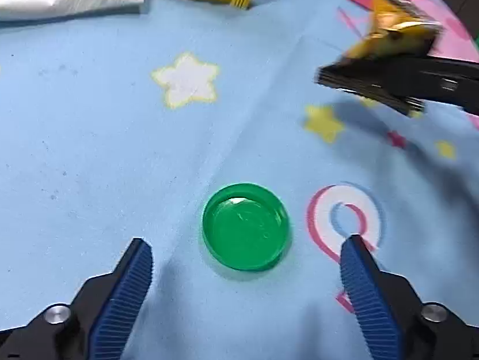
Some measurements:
Prompt: For a 9cm opening, is the green lid narrow enough?
[1] No [2] Yes
Response: 2

Prompt: How far from the camera would you say the blue tablecloth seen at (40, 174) is?
[1] 28cm [2] 8cm [3] 15cm
Response: 3

